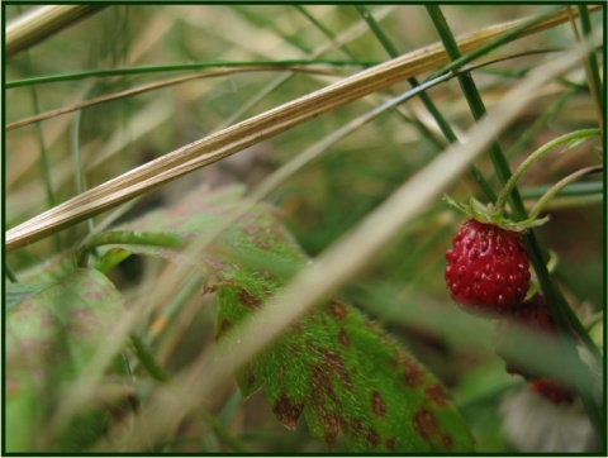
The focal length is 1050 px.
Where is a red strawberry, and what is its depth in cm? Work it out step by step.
Location: (487, 267)
Edge pixels: (473, 219), (500, 311)
Span in pixels = sqrt((500 - 473)^2 + (311 - 219)^2) = 96 px
Actual span ≈ 1.1 cm
Distance = focal length * actual span / span in pixels = 1050 * 1.1 / 96 = 12.0 cm
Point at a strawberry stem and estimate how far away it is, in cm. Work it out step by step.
Location: (537, 157)
Edge pixels: (494, 206), (598, 129)
Span in pixels = sqrt((598 - 494)^2 + (206 - 129)^2) = 129 px
Actual span ≈ 1.5 cm
Distance = focal length * actual span / span in pixels = 1050 * 1.5 / 129 = 12.2 cm
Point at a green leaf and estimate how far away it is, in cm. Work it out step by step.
Location: (314, 346)
Edge pixels: (167, 209), (469, 449)
Span in pixels = sqrt((469 - 167)^2 + (449 - 209)^2) = 386 px
Actual span ≈ 4.8 cm
Distance = focal length * actual span / span in pixels = 1050 * 4.8 / 386 = 13.1 cm
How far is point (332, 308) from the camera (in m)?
0.135
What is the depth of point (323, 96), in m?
0.133
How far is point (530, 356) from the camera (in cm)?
12.8
